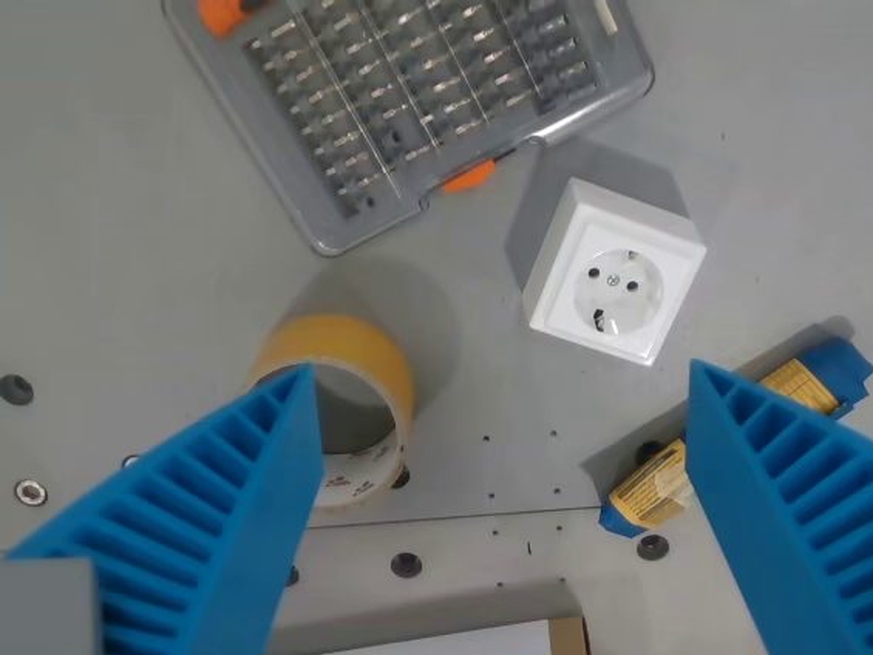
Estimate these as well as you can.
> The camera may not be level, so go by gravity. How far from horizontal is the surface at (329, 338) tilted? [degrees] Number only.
88
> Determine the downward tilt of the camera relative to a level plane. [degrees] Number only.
67
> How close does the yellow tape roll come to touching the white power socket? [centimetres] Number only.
6.8
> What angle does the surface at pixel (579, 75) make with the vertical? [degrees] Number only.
87
